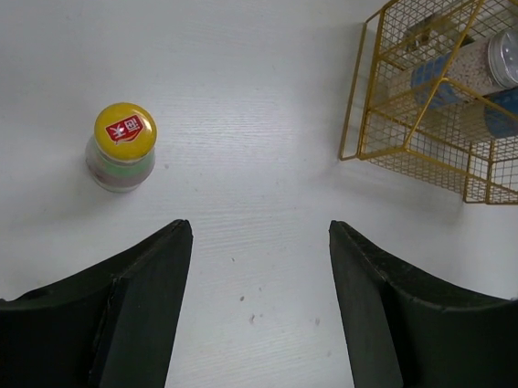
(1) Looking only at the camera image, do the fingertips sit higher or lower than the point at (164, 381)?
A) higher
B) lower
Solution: A
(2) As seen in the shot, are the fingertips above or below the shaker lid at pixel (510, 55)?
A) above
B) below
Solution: B
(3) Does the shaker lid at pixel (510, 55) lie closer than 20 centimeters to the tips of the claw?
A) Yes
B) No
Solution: B
